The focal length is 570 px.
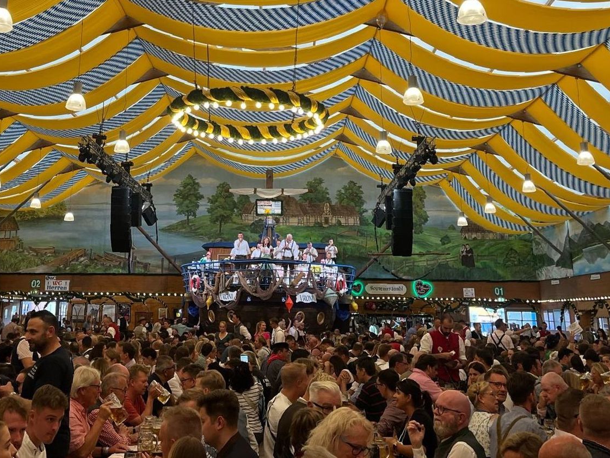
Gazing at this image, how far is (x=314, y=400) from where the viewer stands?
10.9ft

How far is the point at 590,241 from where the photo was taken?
64.4ft

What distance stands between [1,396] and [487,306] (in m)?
22.2

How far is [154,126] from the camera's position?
18.4m

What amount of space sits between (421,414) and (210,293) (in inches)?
437

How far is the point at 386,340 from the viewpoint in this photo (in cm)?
961

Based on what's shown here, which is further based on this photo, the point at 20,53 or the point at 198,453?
the point at 20,53

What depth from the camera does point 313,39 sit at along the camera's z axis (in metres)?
11.0

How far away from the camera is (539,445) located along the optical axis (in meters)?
2.37

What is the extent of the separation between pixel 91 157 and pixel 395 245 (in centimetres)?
714

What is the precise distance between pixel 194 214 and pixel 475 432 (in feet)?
72.7

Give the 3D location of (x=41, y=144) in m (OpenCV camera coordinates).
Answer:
(-8.14, -2.60, 17.17)

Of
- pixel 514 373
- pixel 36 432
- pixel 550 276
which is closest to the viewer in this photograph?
pixel 36 432

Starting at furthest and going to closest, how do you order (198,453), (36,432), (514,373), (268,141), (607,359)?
(268,141) > (607,359) > (514,373) > (36,432) > (198,453)

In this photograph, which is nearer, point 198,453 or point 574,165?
point 198,453

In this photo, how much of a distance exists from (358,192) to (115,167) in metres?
14.1

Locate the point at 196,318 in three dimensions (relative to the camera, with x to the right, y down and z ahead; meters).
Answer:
(-3.43, 2.83, 17.82)

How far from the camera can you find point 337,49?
12.0 meters

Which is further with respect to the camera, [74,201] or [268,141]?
[74,201]

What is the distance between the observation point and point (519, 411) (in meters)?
3.38

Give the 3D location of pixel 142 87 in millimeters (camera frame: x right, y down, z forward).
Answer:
(-4493, -3906, 15579)

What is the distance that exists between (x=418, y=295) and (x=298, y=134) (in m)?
13.5

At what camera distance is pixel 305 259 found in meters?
17.0
